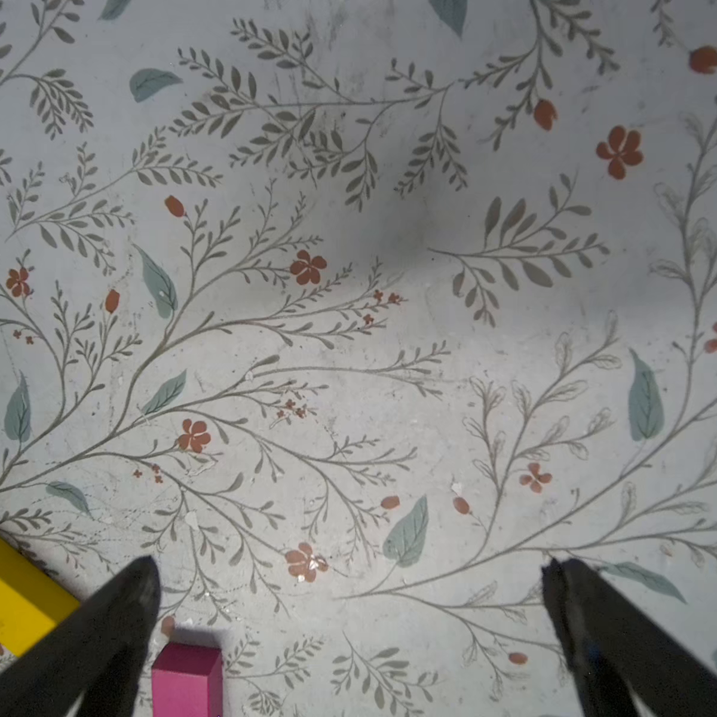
the short magenta block forward separation from the jaw tips along the tool axis ... 43 mm
the short magenta block alignment move from the tool axis ... Left: 81 mm; down: 119 mm
